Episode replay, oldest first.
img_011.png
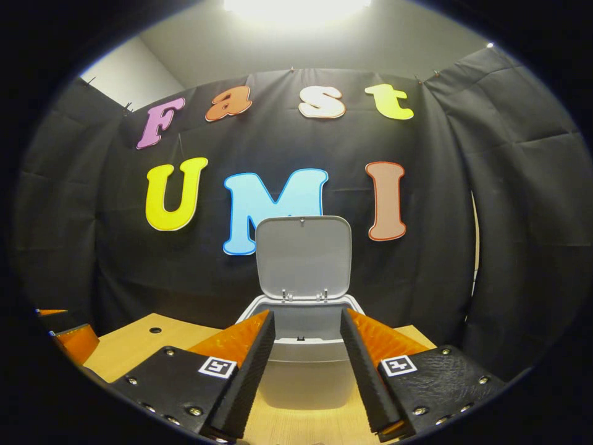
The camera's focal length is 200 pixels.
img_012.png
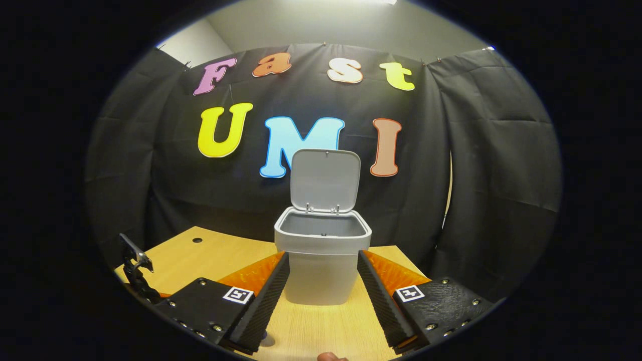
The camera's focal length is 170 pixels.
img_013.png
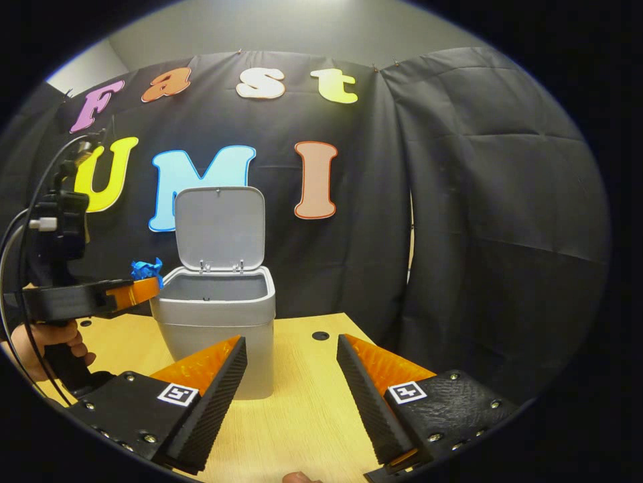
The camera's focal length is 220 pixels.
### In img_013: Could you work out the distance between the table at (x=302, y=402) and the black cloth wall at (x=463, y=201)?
Close to 750 mm.

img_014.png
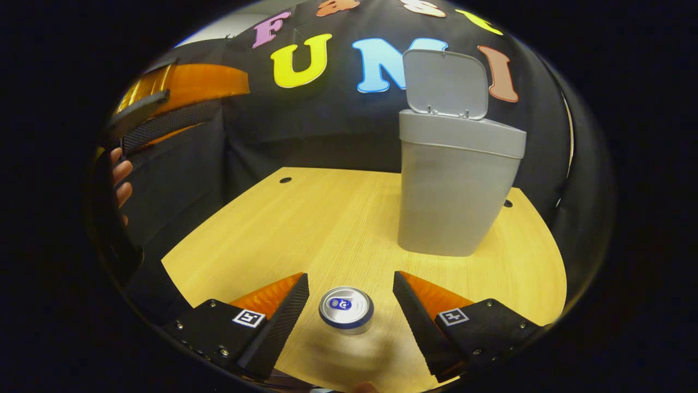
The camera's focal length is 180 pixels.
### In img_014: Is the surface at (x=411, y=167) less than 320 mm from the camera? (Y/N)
Y.

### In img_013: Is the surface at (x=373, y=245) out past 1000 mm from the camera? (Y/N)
N.

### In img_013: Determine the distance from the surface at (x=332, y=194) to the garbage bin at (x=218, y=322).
approx 595 mm

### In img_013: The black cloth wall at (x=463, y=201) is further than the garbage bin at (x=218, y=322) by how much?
Approximately 329 mm.

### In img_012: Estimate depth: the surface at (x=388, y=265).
107 mm or so.

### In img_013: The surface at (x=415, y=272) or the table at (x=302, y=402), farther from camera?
The surface at (x=415, y=272) is the more distant one.

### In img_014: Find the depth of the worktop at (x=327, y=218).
The worktop at (x=327, y=218) sits about 431 mm away.

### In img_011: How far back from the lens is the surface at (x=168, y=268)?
Approximately 626 mm.

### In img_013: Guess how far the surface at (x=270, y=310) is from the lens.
It's 277 mm away.

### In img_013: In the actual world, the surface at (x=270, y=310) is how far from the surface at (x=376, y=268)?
Around 580 mm.

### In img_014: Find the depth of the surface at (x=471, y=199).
Estimated at 217 mm.

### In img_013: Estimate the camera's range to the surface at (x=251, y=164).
590 mm, roughly.

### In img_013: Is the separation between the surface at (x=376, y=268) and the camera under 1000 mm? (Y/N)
Y.

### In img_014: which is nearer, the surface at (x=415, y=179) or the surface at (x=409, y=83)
The closer one is the surface at (x=415, y=179).

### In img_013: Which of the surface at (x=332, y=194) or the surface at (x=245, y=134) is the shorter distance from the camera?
Looks like the surface at (x=245, y=134).

